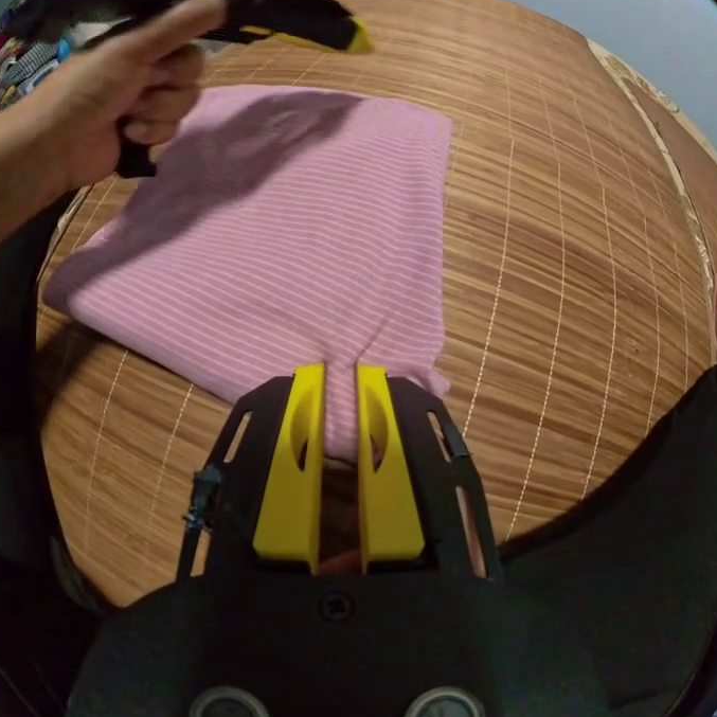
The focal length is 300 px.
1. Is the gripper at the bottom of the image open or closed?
Slightly open, nearly closed.
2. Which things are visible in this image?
A pink striped cloth, a brown slatted mat, a hand, a gripper with yellow fingers, and another black and yellow device are visible.
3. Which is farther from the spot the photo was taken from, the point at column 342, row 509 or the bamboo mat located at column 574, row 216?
bamboo mat located at column 574, row 216
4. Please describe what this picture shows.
A gripper with yellow fingers is positioned at the edge of a pink striped cloth lying on a brown slatted mat, while a hand holds another black and yellow device above it.
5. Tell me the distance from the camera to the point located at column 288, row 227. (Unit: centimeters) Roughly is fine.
23
